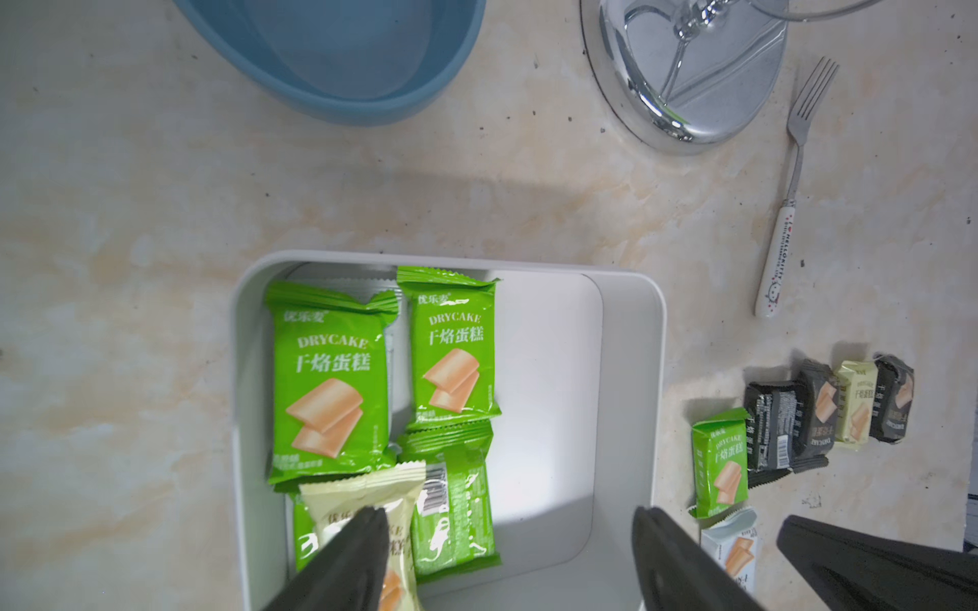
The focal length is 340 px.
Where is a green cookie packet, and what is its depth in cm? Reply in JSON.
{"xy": [453, 302], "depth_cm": 16.5}
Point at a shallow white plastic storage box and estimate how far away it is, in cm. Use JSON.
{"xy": [578, 319], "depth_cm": 21.6}
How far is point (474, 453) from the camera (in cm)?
18.2
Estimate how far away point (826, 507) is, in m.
0.324
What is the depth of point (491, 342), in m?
0.174
